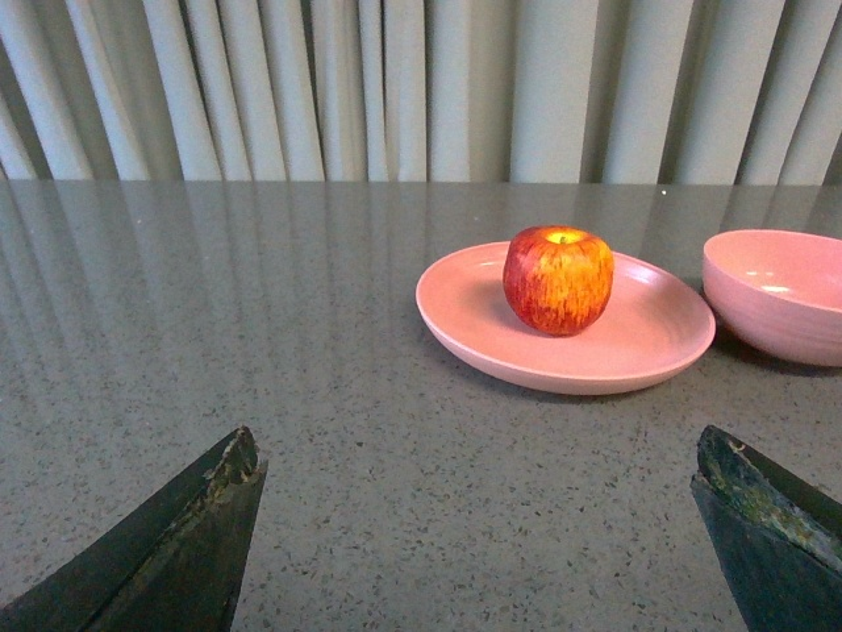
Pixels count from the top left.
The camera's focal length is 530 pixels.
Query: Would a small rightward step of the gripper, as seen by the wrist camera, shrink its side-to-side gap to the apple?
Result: yes
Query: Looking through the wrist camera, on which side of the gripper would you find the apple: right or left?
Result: right
